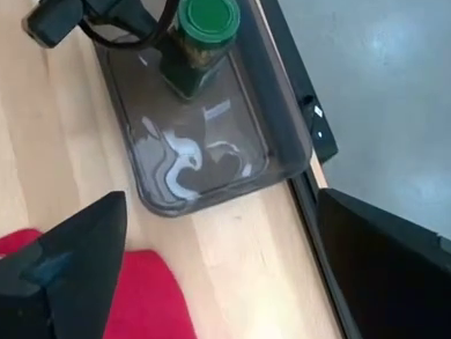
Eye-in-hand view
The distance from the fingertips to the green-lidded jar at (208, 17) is 19.6 centimeters.
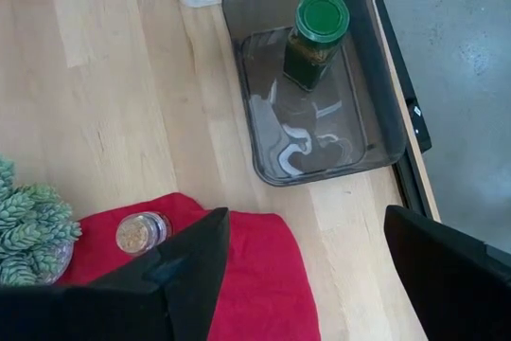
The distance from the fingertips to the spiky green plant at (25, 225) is 24.8 centimeters.
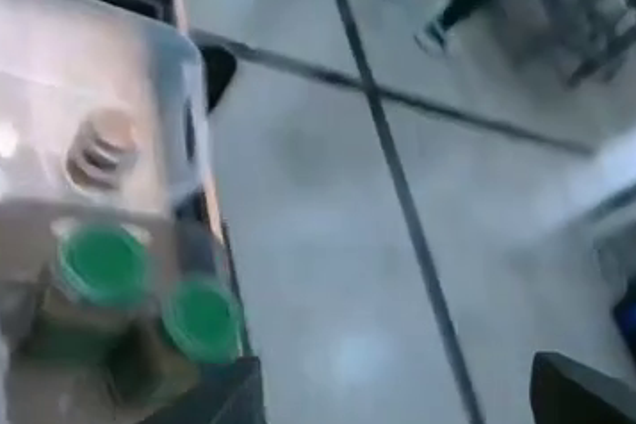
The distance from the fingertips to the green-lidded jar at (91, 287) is 21.5 centimeters.
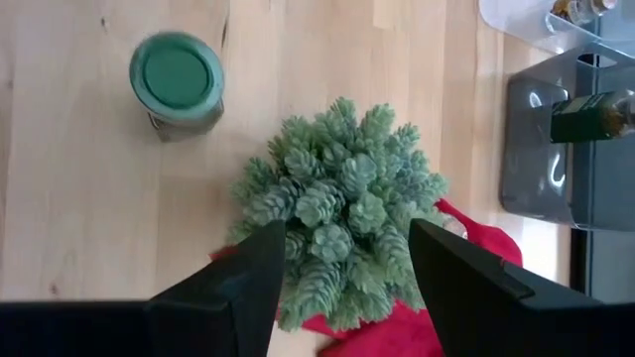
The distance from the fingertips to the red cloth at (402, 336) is 26.1 centimeters.
